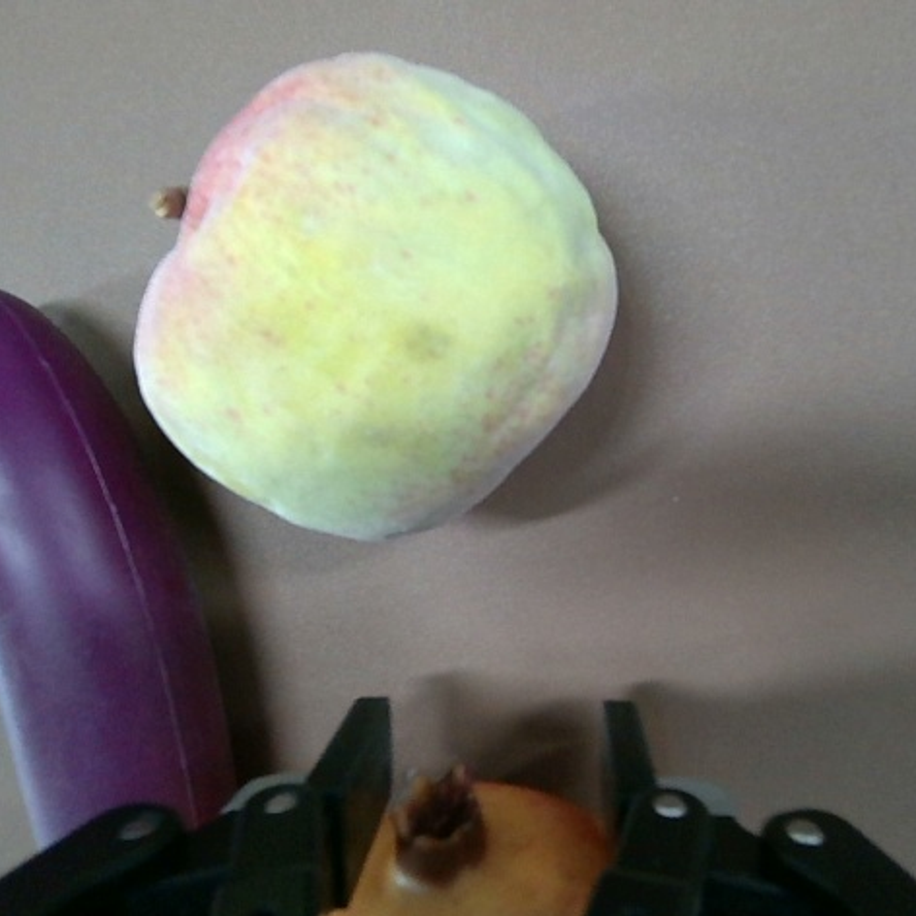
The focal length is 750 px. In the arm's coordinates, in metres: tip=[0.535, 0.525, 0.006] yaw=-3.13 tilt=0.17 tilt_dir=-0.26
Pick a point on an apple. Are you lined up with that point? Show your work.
Apple: at (377, 301)
Where the gripper would land: (498, 742)
Gap right in the picture ≈ -0.001 m
Gap up in the picture ≈ 0.086 m
Picture right, in the arm's axes = (cos(yaw), sin(yaw)) = (cos(-3.13), sin(-3.13)) = (-1.000, -0.012)
Picture up, in the arm's axes = (-sin(yaw), cos(yaw)) = (0.012, -1.000)
Move = gap right × picture right + gap up × picture up = -0.001 × (-1.000, -0.012) + 0.086 × (0.012, -1.000) = (0.002, -0.086) m
Goal = tip + move = (0.535, 0.525) + (0.002, -0.086) = (0.537, 0.439) m
Length of the move = √(0.002² + (-0.086)²) = 0.086 m
Lined up (within 0.02 m)? 0.086 ≥ 0.02, so no
